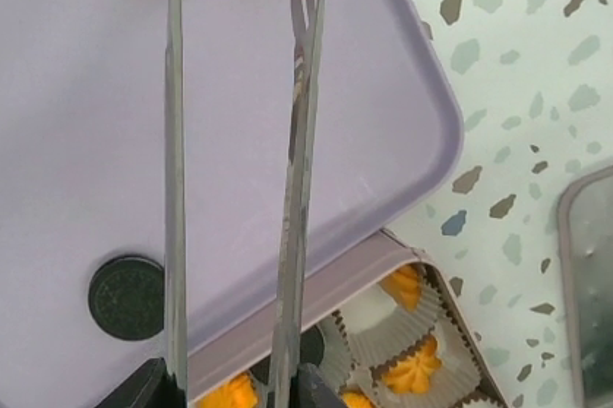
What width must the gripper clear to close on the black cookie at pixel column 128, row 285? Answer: 0.038 m
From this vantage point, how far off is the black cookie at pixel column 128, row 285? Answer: 0.298 m
